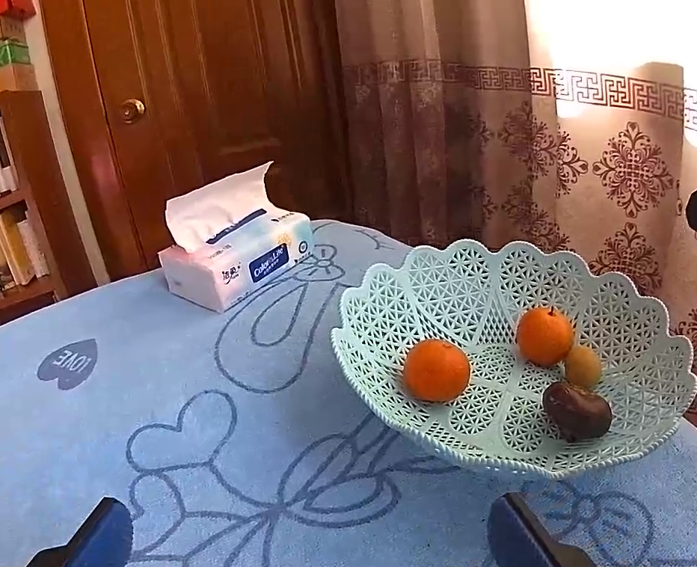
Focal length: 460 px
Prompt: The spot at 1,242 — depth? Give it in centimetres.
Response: approximately 99.4 cm

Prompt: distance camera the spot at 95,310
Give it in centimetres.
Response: approximately 42.7 cm

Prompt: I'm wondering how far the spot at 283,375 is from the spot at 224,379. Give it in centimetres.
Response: approximately 4.1 cm

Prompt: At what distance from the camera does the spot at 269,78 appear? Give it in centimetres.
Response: approximately 122.9 cm

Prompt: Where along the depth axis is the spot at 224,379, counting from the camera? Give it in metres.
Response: approximately 0.307 m

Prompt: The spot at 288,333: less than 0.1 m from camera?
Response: no

